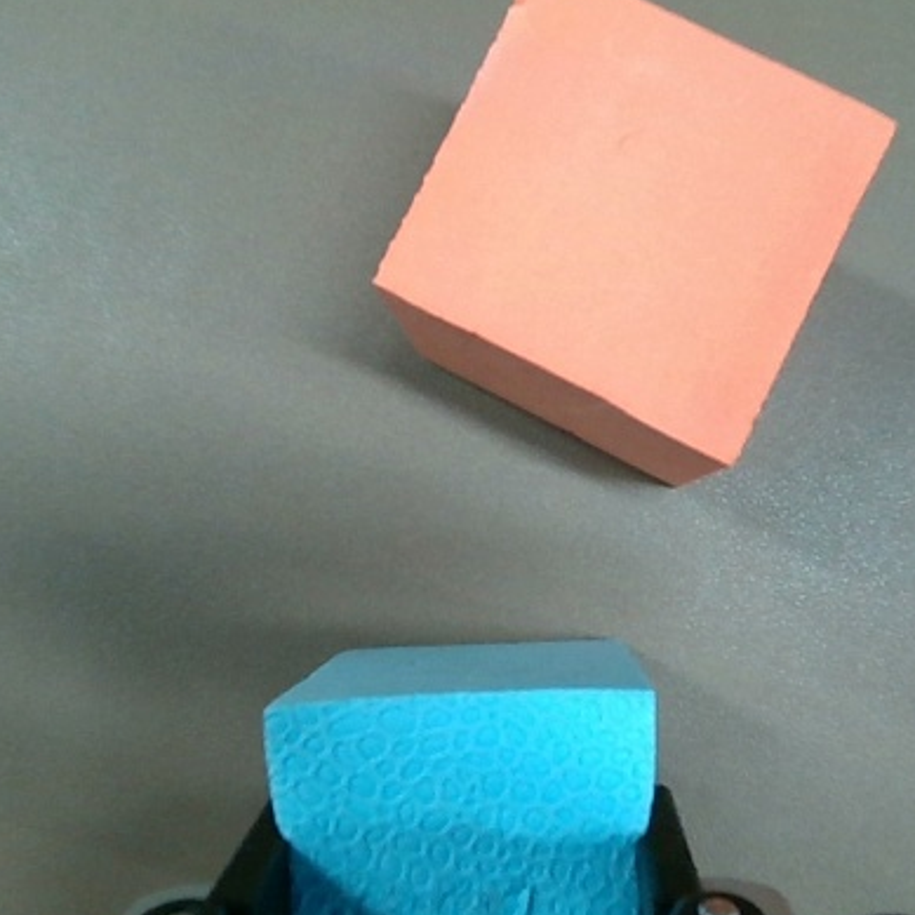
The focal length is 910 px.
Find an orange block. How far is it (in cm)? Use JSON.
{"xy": [612, 248], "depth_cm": 13.7}
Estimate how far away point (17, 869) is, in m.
0.193
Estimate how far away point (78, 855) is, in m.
0.193
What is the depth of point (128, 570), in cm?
19.5
